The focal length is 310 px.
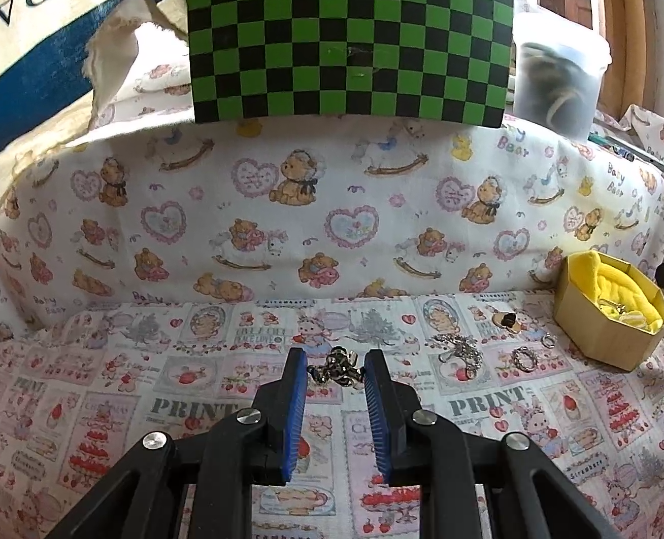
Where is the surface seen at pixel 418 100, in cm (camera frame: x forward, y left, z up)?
(14.2, -4.5, 8.9)

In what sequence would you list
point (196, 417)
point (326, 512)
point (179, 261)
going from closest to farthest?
point (326, 512) → point (196, 417) → point (179, 261)

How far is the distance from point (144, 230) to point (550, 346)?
31.6 cm

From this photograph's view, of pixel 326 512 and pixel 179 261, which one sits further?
pixel 179 261

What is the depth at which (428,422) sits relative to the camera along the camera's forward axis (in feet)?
0.242

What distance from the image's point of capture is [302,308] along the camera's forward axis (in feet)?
0.749

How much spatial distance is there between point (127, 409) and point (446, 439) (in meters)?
0.177

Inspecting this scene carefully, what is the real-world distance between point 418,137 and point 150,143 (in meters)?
0.168

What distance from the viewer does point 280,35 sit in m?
0.117

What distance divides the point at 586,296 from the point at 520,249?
7.0 cm

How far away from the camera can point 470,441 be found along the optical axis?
6.9cm

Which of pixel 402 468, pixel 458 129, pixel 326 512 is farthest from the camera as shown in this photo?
pixel 458 129

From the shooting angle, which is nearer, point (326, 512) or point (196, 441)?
point (196, 441)

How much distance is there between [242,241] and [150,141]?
3.70 inches

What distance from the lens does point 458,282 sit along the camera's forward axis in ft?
0.796

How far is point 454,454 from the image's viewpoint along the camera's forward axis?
0.196 ft

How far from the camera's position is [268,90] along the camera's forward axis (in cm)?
13.5

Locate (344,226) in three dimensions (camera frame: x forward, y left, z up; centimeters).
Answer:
(20.8, -0.8, 2.9)

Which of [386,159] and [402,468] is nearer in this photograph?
[402,468]

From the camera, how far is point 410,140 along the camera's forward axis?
0.175m

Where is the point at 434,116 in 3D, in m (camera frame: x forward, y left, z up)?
(0.148, -0.055, 0.083)

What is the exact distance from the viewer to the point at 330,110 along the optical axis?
0.474 feet

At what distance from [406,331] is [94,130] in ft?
0.925
